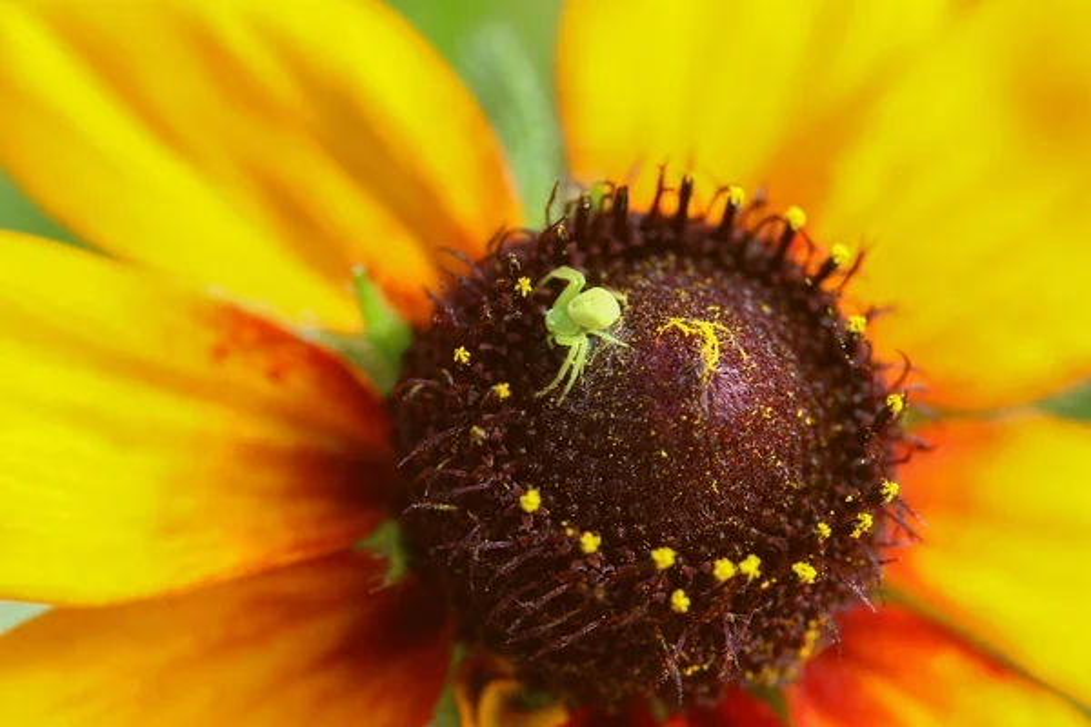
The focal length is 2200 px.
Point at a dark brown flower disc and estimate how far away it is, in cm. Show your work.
Position in the image: (651, 449)
Opposite edges: (480, 642), (837, 249)
Size in pixels = √((837 - 480)² + (642 - 249)²) = 531 px
True size ≈ 1.8 cm
Depth = focal length · true size / size in pixels = 2200 · 1.8 / 531 = 7.5 cm
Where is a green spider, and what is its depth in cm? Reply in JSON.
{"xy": [577, 322], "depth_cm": 7.0}
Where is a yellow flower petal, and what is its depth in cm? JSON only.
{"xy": [1008, 540], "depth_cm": 8.2}
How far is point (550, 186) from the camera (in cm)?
8.6
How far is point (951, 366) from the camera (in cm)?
8.4
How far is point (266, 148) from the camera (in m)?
0.08
